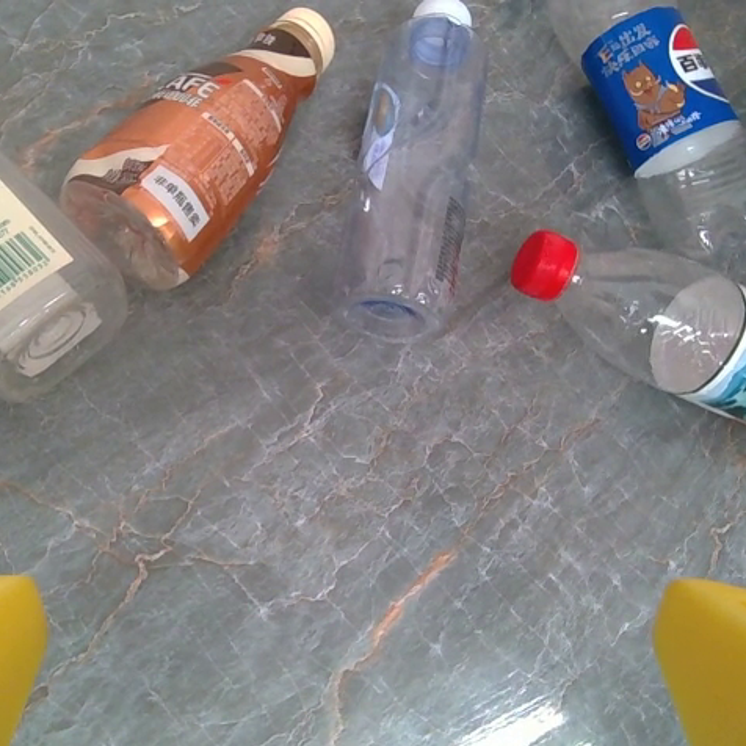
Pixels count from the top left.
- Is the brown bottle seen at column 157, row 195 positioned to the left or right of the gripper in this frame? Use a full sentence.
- The brown bottle seen at column 157, row 195 is positioned to the gripper's left.
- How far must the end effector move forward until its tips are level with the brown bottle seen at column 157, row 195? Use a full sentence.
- Ignoring sideways offset, the brown bottle seen at column 157, row 195 is ahead of the fingertips along the gripper's pointing direction by 15.7 centimetres.
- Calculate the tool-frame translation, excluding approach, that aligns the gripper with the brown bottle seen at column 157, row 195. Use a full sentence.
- Aligning the claw with the brown bottle seen at column 157, row 195 in the tool frame takes 6.9 centimetres to the left and 3.5 centimetres up.
